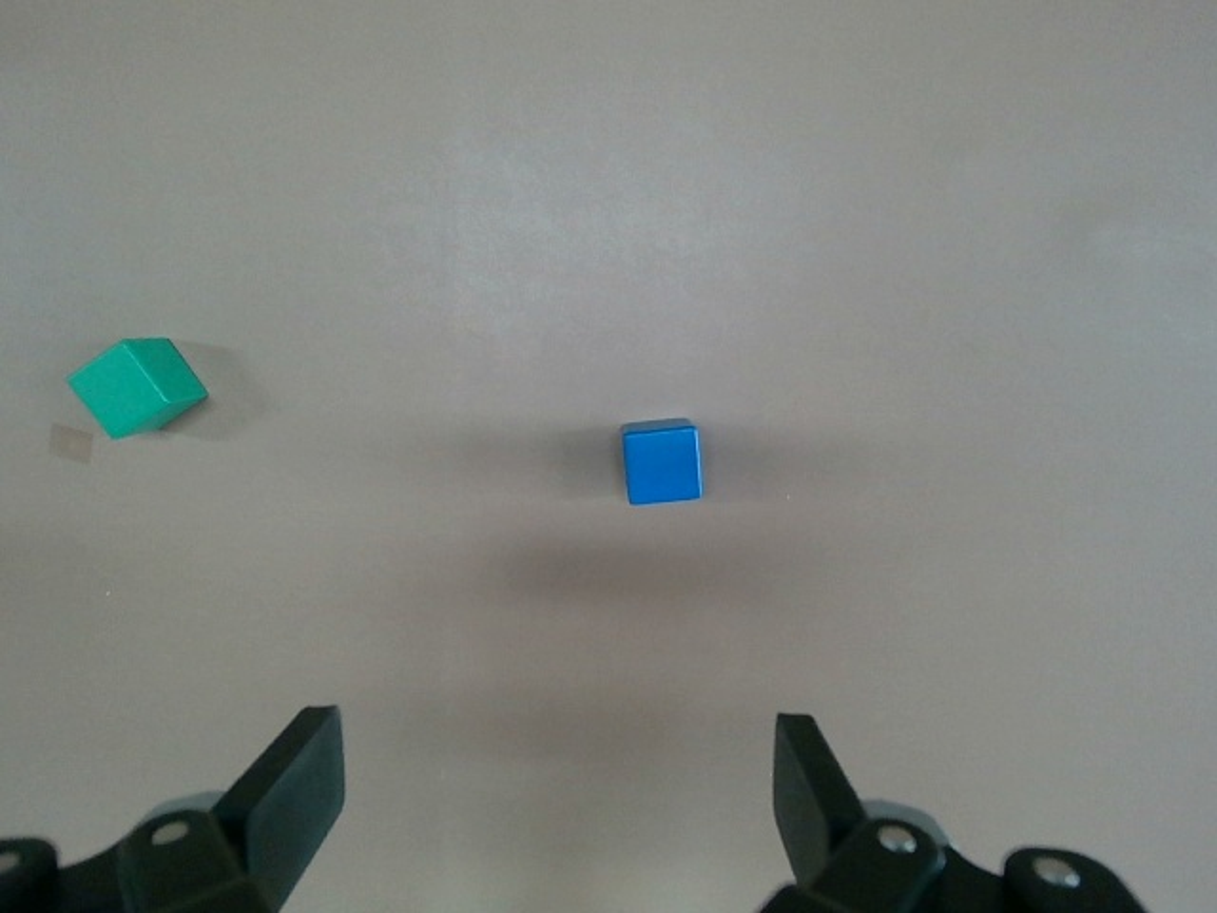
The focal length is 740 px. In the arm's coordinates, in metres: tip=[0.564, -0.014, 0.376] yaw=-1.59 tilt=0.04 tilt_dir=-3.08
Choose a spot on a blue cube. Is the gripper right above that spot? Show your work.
Blue cube: pixel (664, 463)
Where the gripper would land: (591, 459)
Error right in the image ≈ 0.049 m
Error up in the image ≈ 0.005 m
Image right, in the arm's axes = (cos(yaw), sin(yaw)) = (cos(-1.59), sin(-1.59)) = (-0.019, -1.000)
Image up, in the arm's axes = (-sin(yaw), cos(yaw)) = (1.000, -0.019)
Move = error right · image right + error up · image up = 0.049 · (-0.019, -1.000) + 0.005 · (1.000, -0.019) = (0.004, -0.049) m
Goal = tip + move = (0.564, -0.014) + (0.004, -0.049) = (0.568, -0.063) m
Distance to move = √(0.004² + (-0.049)²) = 0.049 m
Lined up (within 0.02 m)? 0.049 ≥ 0.02, so no
